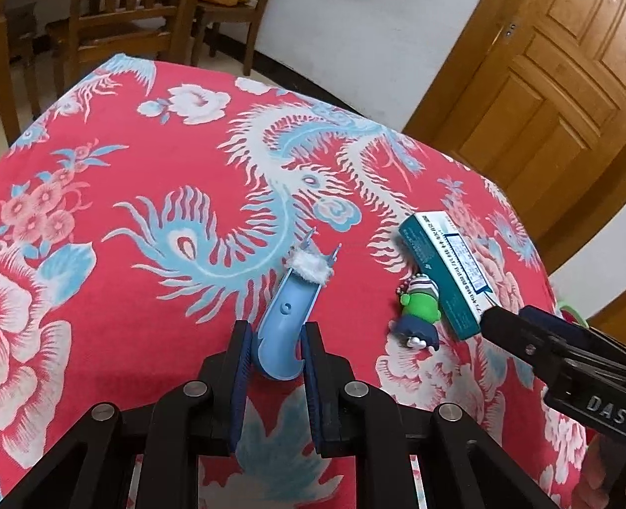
front-most of the spot at pixel (436, 92), the red flowered tablecloth seen at (127, 189): the red flowered tablecloth seen at (127, 189)
Euclidean the spot at pixel (53, 93)–the spot at pixel (456, 268): 169.6cm
greater camera distance (the spot at pixel (53, 93), the spot at pixel (456, 268)): the spot at pixel (53, 93)
d(the red flowered tablecloth seen at (127, 189), the spot at pixel (518, 136)): 160.0cm
